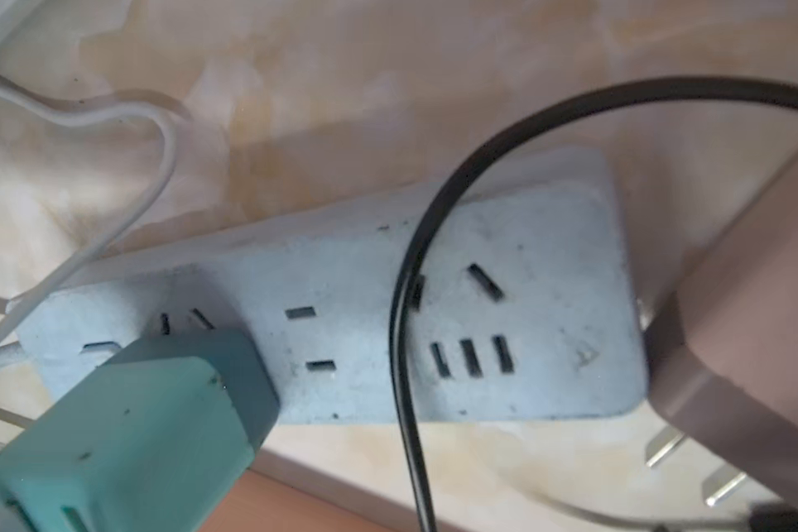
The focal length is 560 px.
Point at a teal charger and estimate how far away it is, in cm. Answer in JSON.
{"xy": [121, 469], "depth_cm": 10.0}
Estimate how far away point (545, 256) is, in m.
0.099
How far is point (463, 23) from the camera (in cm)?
11.4
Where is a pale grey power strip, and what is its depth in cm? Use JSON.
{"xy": [524, 324], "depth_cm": 10.5}
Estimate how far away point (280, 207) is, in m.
0.150
